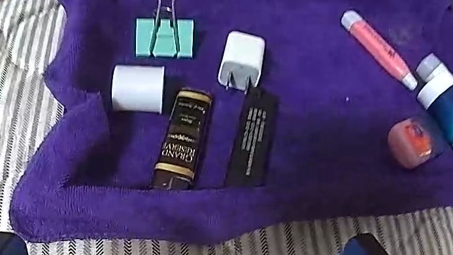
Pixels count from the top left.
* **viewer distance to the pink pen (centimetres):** 30
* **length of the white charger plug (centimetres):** 4
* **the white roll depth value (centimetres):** 24
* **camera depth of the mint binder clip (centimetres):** 28
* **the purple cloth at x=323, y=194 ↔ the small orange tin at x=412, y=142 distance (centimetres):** 9
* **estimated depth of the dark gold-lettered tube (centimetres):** 24
